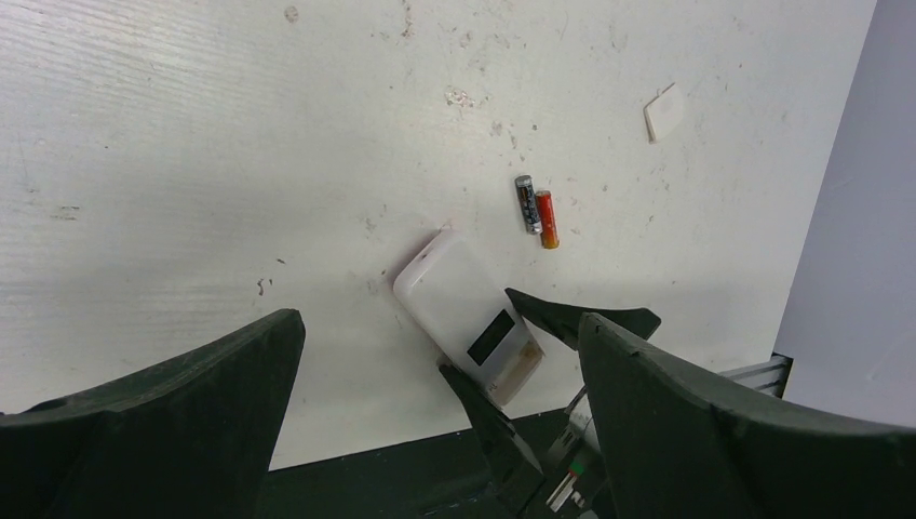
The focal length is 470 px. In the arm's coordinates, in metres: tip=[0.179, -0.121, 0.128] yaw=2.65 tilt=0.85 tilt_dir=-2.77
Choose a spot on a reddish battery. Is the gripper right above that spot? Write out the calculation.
Reddish battery: pixel (542, 197)
Where the gripper would land: (307, 245)
Error right in the picture: about 0.164 m
Error up in the picture: about 0.014 m
Picture right, in the arm's axes = (cos(yaw), sin(yaw)) = (cos(2.65), sin(2.65)) = (-0.882, 0.472)
Picture up, in the arm's axes = (-sin(yaw), cos(yaw)) = (-0.472, -0.882)
Move = error right * picture right + error up * picture up = 0.164 * (-0.882, 0.472) + 0.014 * (-0.472, -0.882) = (-0.151, 0.065) m
New position = tip + move = (0.179, -0.121) + (-0.151, 0.065) = (0.028, -0.056) m
Length of the move = sqrt((-0.151)^2 + 0.065^2) = 0.164 m
Lined up (within 0.02 m)? 0.164 >= 0.02, so no
